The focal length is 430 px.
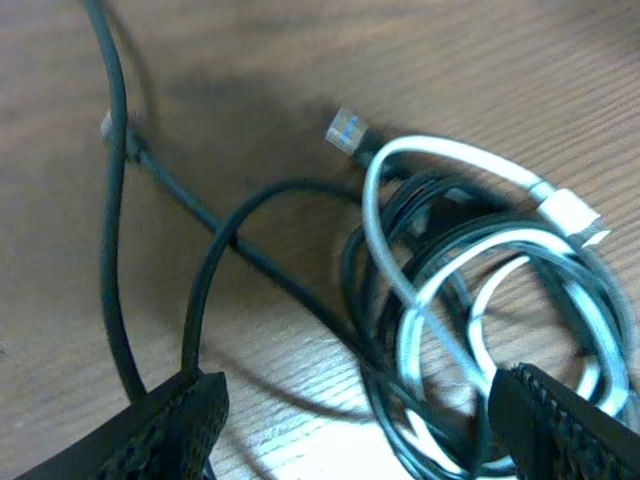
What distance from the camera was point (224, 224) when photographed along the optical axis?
0.168 meters

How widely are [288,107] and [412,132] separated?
0.051 m

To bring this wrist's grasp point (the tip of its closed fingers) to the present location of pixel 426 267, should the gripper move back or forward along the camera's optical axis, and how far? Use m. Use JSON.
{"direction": "forward", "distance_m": 0.064}

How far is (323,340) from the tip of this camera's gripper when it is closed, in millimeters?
72

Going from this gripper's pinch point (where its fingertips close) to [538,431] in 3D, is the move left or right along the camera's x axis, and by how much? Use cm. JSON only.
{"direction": "right", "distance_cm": 3.2}

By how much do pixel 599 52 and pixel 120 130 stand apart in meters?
0.203

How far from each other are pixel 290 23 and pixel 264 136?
0.048 m

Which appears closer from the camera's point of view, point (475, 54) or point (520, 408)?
point (520, 408)

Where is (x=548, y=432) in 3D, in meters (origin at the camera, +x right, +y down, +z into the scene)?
(0.040, 0.034, 0.073)

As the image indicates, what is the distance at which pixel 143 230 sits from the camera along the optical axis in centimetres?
16.7

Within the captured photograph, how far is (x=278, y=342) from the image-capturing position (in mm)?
165

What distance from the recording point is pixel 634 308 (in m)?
0.172

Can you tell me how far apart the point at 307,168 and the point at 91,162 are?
0.262ft

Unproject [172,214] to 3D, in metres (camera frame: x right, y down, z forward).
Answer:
(-0.055, -0.010, 0.168)

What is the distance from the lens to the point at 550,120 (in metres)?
0.177

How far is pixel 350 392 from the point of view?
0.541ft

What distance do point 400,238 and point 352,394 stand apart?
0.206 feet

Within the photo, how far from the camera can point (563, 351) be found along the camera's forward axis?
0.170 metres

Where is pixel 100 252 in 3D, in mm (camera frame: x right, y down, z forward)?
(-80, 5, 166)

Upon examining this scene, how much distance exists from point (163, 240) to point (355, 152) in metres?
0.080

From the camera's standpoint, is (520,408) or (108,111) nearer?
(520,408)

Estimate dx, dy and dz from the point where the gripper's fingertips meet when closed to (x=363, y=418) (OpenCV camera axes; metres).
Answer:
(0.009, 0.034, 0.069)

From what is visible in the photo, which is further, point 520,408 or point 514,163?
point 514,163

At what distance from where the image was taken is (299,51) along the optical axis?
0.175m

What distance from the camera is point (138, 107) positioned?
17.1cm
